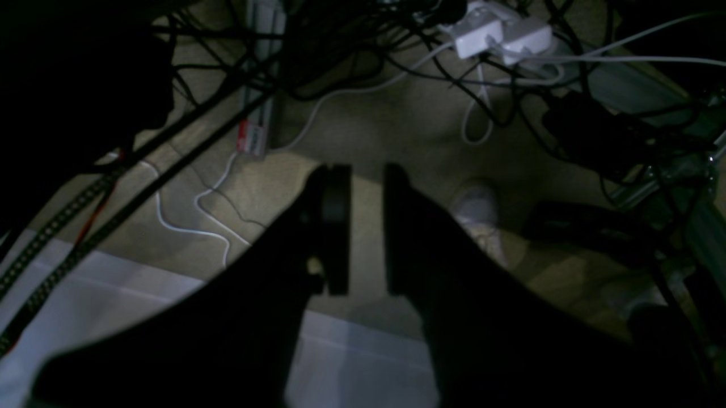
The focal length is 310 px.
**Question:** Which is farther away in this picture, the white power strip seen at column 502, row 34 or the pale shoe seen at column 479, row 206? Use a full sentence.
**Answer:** Checking the white power strip seen at column 502, row 34 against the pale shoe seen at column 479, row 206, the farther from the camera turns out to be the pale shoe.

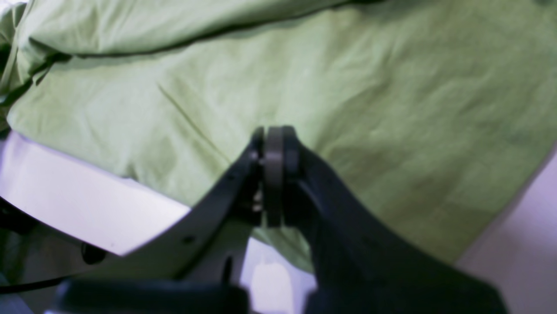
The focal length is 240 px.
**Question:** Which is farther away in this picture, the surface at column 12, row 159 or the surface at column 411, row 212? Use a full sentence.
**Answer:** Checking the surface at column 12, row 159 against the surface at column 411, row 212, the farther from the camera turns out to be the surface at column 12, row 159.

